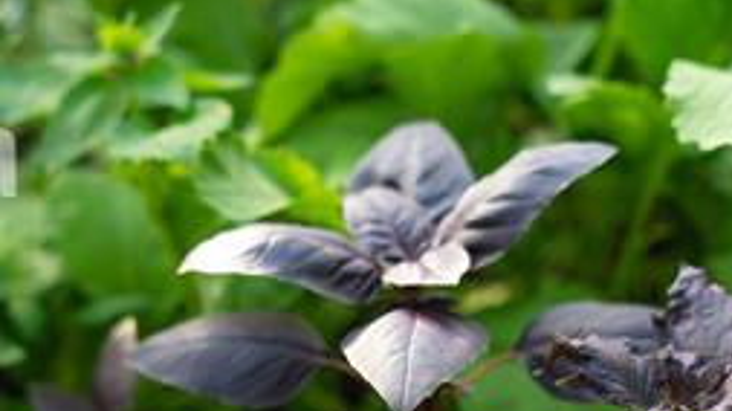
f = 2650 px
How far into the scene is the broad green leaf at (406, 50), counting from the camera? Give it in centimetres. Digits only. 76.0
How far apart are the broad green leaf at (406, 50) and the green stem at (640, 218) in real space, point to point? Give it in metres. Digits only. 0.085
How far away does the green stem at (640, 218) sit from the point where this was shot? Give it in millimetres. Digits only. 783
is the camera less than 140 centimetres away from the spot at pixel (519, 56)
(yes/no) Yes
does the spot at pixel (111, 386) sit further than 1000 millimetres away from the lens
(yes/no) No
